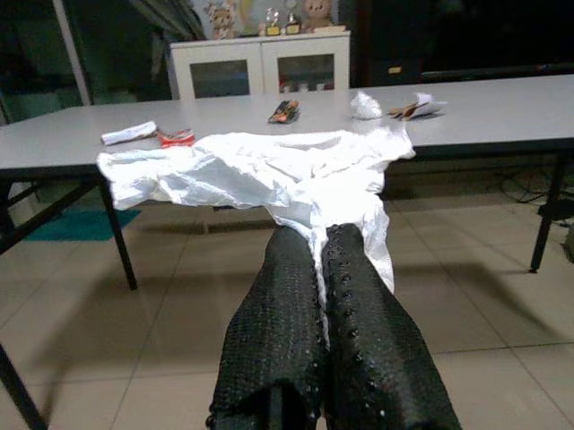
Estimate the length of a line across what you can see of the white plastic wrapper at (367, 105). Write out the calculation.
Actual span ~ 6.0 cm
Edges: (351, 105), (379, 105)
Apparent span = 379 - 351 = 28 px
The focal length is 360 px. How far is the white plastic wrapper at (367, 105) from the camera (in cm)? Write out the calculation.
Distance = focal length * actual span / apparent span = 360 * 6.0 / 28 = 77.1 cm
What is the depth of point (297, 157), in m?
0.127
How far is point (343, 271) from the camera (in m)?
0.071
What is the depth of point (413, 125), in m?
0.662
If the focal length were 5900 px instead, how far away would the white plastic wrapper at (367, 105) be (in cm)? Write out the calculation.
Distance = focal length * actual span / apparent span = 5900 * 6.0 / 28 = 1264.3 cm
